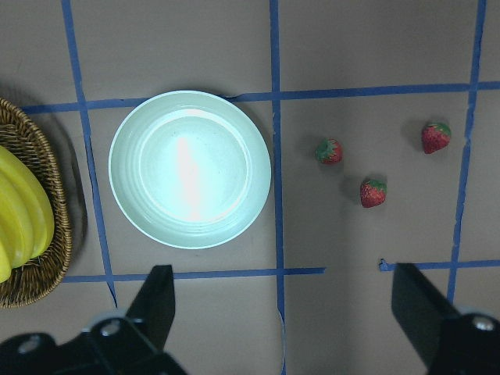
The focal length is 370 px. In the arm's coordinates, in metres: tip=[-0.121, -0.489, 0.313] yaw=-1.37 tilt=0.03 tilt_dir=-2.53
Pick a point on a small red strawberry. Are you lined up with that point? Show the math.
Small red strawberry: at (436, 134)
Where the gripper would land: (268, 162)
Offset right in the image: about 0.197 m
Offset up in the image: about 0.031 m
Image right, in the arm's axes = (cos(yaw), sin(yaw)) = (cos(-1.37), sin(-1.37)) = (0.199, -0.980)
Image up, in the arm's axes = (-sin(yaw), cos(yaw)) = (0.980, 0.199)
Move = offset right * image right + offset up * image up = 0.197 * (0.199, -0.980) + 0.031 * (0.980, 0.199) = (0.070, -0.187) m
Goal = tip + move = (-0.121, -0.489) + (0.070, -0.187) = (-0.051, -0.676) m
Distance to move = sqrt(0.070^2 + (-0.187)^2) = 0.200 m
Lined up (within 0.02 m)? 0.200 >= 0.02, so no
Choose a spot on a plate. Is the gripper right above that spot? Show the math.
Plate: at (190, 166)
Where the gripper would land: (268, 162)
Offset right in the image: about -0.098 m
Offset up in the image: about -0.006 m
Image right, in the arm's axes = (cos(yaw), sin(yaw)) = (cos(-1.37), sin(-1.37)) = (0.199, -0.980)
Image up, in the arm's axes = (-sin(yaw), cos(yaw)) = (0.980, 0.199)
Move = offset right * image right + offset up * image up = -0.098 * (0.199, -0.980) + (-0.006) * (0.980, 0.199) = (-0.025, 0.095) m
Goal = tip + move = (-0.121, -0.489) + (-0.025, 0.095) = (-0.146, -0.394) m
Distance to move = sqrt((-0.025)^2 + 0.095^2) = 0.098 m
Lined up (within 0.02 m)? 0.098 >= 0.02, so no
